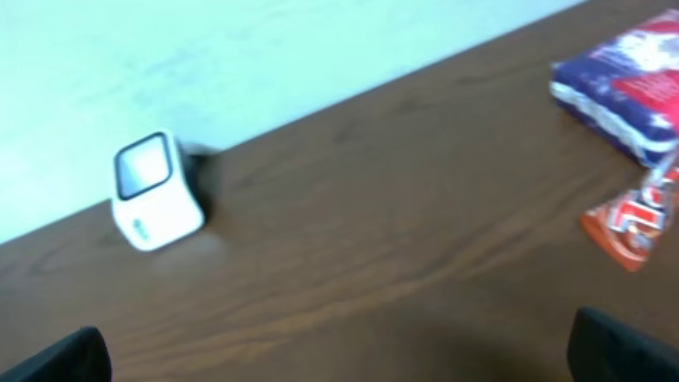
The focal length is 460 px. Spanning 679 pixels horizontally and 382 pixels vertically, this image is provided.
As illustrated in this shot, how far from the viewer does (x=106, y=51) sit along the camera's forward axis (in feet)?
1.776

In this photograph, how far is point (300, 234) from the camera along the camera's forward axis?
46.3 cm

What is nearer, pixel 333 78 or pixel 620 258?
pixel 620 258

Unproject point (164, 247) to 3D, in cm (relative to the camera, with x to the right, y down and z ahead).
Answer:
(-20.6, 6.6, 53.0)

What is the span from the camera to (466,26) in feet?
1.956

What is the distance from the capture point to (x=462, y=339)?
12.68 inches

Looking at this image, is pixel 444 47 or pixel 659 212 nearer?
pixel 659 212

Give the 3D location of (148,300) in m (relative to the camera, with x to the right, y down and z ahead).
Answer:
(-0.199, 0.114, 0.469)

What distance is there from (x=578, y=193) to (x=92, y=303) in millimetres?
501

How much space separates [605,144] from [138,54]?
0.516m

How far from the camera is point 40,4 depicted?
0.500m

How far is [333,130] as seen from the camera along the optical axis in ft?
1.938

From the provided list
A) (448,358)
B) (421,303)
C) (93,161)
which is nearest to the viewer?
(448,358)

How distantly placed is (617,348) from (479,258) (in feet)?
0.964

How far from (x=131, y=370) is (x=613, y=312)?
390 mm

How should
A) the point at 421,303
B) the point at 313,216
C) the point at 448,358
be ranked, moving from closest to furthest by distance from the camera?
the point at 448,358 < the point at 421,303 < the point at 313,216

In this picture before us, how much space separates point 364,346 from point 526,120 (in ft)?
0.940

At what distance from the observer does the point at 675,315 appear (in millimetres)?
286

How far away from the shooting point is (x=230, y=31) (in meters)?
0.552

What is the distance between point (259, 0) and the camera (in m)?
0.536

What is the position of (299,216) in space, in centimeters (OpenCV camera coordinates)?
(-4.3, 2.7, 48.6)

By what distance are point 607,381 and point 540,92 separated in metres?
0.469
